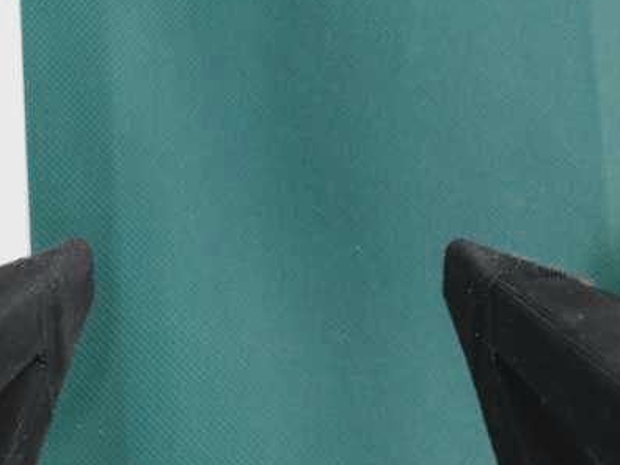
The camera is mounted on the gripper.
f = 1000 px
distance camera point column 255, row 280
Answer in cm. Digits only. 24.0
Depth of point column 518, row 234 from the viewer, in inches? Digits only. 9.6
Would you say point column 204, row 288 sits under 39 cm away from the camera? yes
